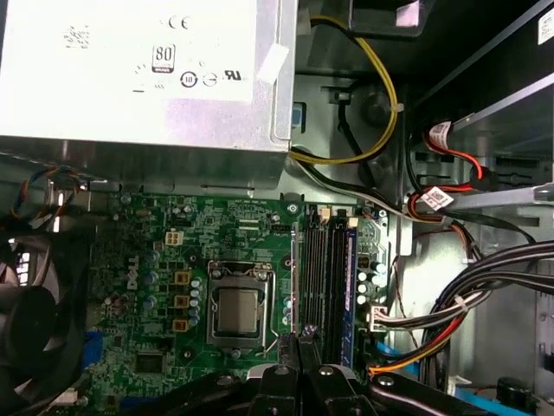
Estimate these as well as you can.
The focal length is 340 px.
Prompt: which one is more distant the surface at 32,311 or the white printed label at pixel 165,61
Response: The surface at 32,311.

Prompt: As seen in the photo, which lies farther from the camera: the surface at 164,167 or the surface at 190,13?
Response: The surface at 164,167.

